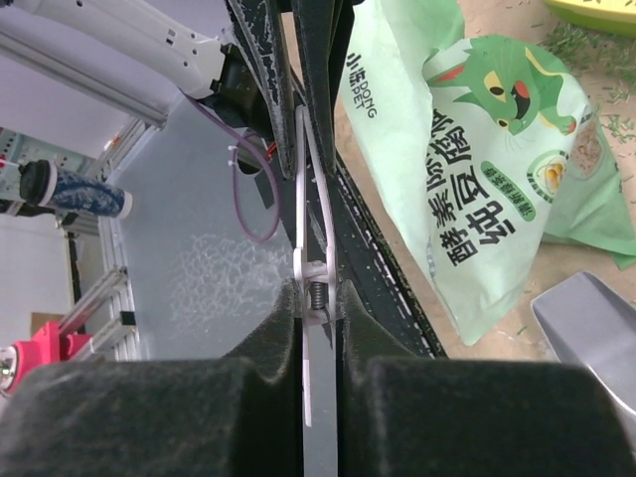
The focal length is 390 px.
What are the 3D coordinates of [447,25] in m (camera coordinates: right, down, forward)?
(0.075, -0.132, 0.234)

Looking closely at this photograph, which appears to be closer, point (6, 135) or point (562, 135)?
point (562, 135)

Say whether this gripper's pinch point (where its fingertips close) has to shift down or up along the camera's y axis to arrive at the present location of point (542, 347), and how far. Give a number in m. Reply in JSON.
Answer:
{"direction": "down", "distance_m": 0.078}

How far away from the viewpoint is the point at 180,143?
2.548 feet

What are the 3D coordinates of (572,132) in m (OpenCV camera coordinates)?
(0.174, -0.078, 0.271)

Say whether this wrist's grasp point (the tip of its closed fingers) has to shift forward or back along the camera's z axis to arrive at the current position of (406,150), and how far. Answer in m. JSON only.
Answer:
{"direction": "forward", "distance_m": 0.102}

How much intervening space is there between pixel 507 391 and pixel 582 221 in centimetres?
34.8

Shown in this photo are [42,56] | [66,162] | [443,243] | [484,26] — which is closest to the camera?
[443,243]

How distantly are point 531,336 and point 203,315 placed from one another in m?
0.476

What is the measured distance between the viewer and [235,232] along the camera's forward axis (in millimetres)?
624

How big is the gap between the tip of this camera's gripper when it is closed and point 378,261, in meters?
0.323

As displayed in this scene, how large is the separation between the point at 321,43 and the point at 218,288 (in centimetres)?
54.0

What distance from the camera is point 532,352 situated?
13.99 inches

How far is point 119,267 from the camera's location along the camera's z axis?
80.6cm

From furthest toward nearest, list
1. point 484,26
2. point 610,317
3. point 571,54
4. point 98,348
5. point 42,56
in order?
point 98,348
point 42,56
point 484,26
point 571,54
point 610,317

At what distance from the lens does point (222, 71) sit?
0.474 meters

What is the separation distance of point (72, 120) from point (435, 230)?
105.7cm

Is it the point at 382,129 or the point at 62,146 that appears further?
the point at 62,146

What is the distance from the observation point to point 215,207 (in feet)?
2.192

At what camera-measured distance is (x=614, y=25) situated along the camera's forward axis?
0.331 metres

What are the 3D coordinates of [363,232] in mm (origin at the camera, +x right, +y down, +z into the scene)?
(48, -14, 487)

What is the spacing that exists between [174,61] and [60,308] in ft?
9.049

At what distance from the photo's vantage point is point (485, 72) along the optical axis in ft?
0.967

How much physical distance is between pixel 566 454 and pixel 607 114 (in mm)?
425

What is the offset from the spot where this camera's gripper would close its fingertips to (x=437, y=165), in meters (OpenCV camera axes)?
(0.077, -0.068, 0.112)

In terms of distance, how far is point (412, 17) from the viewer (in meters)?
0.262

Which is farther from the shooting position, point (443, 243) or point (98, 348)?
point (98, 348)
